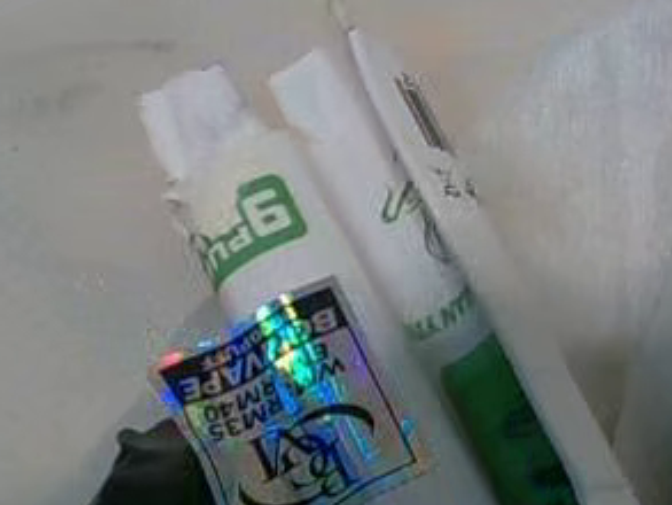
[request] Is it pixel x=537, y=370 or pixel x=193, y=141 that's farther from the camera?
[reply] Pixel x=193, y=141.
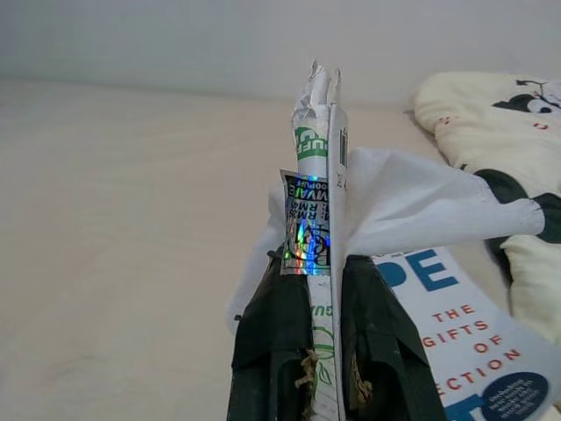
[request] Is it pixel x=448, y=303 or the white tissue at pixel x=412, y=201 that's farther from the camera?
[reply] Pixel x=448, y=303.
